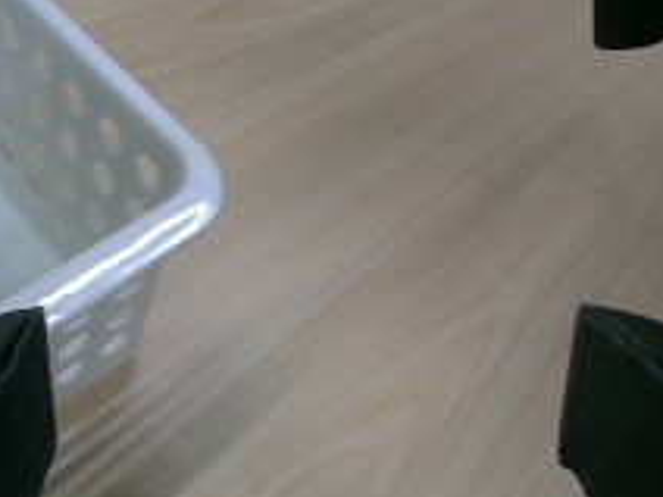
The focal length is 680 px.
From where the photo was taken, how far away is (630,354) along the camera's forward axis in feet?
0.26

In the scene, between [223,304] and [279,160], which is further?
[279,160]

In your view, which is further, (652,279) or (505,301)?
(652,279)

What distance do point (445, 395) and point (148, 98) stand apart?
145mm

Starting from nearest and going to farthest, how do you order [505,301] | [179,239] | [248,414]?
[179,239] → [248,414] → [505,301]

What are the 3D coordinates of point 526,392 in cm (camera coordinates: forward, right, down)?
(25.4, 7.0, 5.3)

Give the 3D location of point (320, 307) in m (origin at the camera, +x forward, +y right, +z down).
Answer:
(0.244, -0.005, 0.022)

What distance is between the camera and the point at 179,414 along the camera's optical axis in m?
0.20

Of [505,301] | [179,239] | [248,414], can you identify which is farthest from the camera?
[505,301]

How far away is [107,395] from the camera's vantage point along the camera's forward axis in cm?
19.4

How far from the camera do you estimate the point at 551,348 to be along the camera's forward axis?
0.894 feet

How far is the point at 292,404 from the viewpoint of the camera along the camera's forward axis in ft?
0.71

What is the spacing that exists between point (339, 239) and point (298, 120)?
6.6 centimetres

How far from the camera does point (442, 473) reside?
0.722ft

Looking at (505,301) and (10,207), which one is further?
(505,301)

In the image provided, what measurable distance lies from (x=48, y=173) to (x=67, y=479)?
3.53 inches

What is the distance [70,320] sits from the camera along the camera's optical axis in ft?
0.39

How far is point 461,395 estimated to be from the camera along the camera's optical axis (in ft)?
0.80

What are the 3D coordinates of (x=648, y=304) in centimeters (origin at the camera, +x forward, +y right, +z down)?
(30.9, 13.6, 2.5)

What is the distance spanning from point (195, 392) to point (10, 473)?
0.436 ft

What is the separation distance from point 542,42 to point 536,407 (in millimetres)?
251

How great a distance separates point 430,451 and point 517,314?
0.08 meters

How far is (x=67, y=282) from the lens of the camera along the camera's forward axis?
121mm
